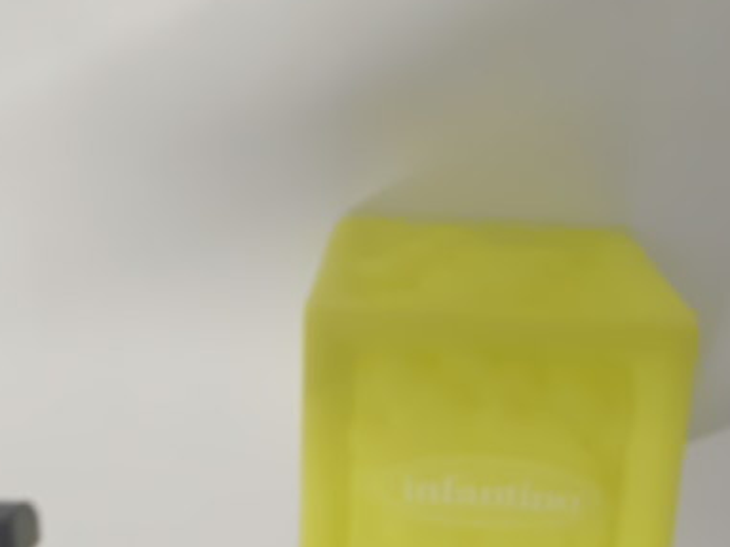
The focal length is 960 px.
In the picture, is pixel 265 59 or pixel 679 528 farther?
pixel 679 528

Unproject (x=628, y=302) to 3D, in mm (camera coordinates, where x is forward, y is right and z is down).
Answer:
(140, 39, 4)

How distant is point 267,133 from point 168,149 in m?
0.02

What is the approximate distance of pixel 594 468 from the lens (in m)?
0.14

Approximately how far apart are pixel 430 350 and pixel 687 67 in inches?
3.05

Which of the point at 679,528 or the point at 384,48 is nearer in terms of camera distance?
the point at 384,48

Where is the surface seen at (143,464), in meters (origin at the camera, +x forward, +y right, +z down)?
(0.201, -0.045, 0.039)

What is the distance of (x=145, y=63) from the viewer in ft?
0.58

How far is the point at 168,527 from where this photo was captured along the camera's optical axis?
0.672ft

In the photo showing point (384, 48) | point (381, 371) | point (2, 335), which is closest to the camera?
point (381, 371)

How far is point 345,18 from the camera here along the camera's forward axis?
173mm

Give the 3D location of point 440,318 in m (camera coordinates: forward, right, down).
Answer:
(0.134, 0.010, 0.006)

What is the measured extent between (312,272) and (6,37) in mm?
69

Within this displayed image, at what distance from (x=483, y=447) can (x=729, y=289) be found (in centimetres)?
7.2

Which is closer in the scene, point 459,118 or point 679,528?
point 459,118

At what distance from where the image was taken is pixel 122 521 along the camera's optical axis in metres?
0.20

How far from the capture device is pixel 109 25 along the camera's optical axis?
0.18 m

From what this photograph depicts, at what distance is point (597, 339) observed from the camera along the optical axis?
0.435 ft

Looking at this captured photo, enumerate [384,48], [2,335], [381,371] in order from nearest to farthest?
[381,371] → [384,48] → [2,335]

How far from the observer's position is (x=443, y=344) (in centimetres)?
13.4

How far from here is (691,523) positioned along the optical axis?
196 mm

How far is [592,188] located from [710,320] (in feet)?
0.12

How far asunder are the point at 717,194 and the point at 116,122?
0.368 ft
